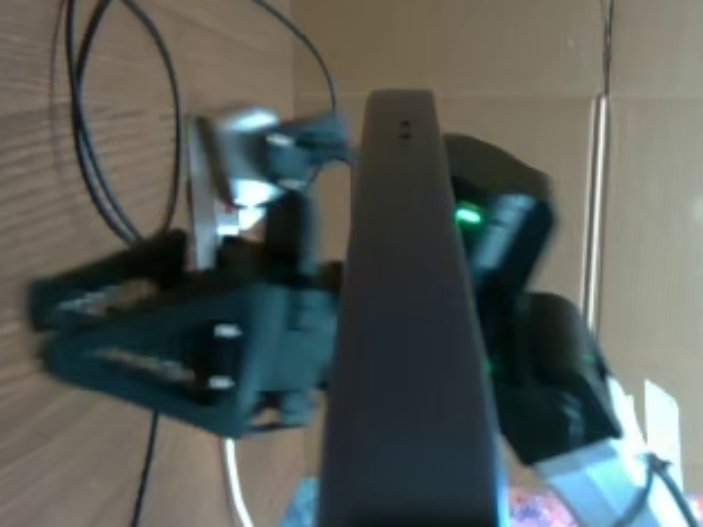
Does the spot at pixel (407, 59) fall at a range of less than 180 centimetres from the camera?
Yes
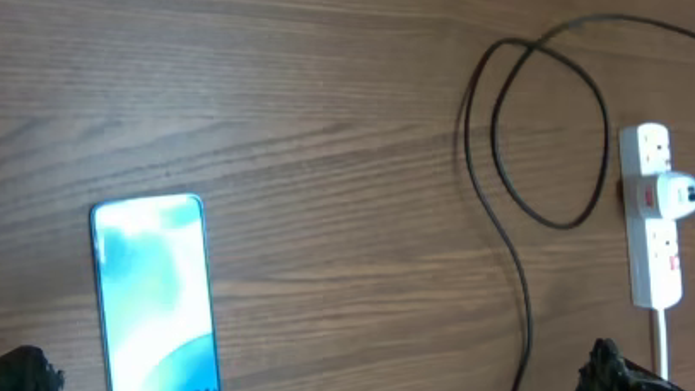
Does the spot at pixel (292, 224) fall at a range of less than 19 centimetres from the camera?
No
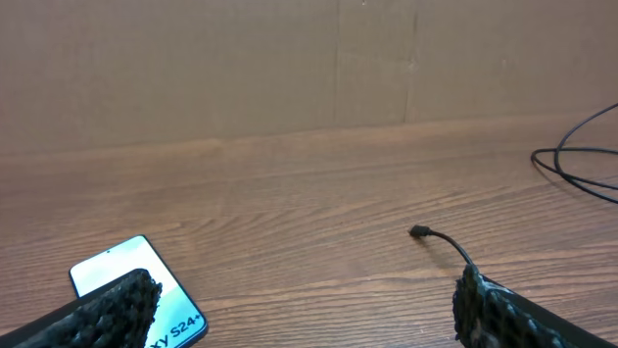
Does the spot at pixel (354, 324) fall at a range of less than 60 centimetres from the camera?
Yes
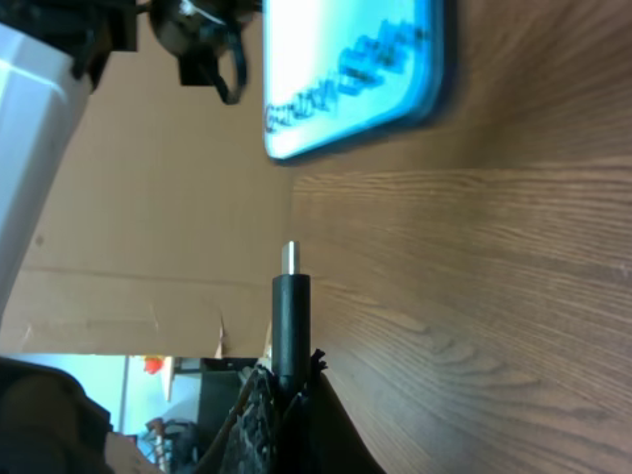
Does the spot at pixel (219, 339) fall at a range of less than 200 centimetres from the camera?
Yes
